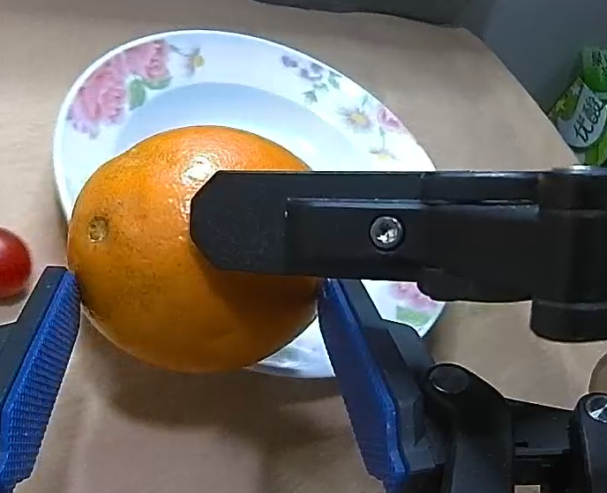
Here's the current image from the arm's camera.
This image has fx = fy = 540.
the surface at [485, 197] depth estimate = 0.076 m
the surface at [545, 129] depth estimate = 0.433 m
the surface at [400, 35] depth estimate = 0.424 m
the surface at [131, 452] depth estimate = 0.161 m
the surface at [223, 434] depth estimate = 0.179 m
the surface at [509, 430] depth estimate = 0.072 m
